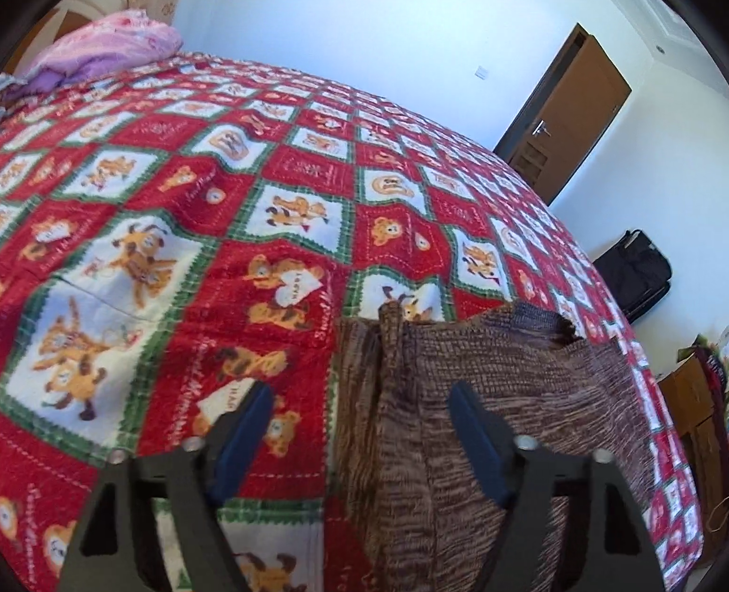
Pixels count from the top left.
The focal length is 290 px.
> From the camera's point of view, is point 589,292 or point 538,175 farther away? Tell me briefly.
Point 538,175 is the more distant one.
> Camera distance of point 543,315? Tell me briefly.
I'd estimate 24.4 cm.
> Does the gap between the lens and point 531,422 exceed 8 cm? Write 1 for yes and 0 for no.
1
